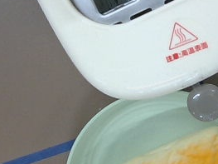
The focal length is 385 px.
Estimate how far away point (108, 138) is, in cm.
38.7
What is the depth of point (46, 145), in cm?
39.9
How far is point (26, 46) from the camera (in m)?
0.385
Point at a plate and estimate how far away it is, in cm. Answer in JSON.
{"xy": [84, 161], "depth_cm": 38.9}
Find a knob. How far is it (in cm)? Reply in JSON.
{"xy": [205, 102], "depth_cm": 24.1}
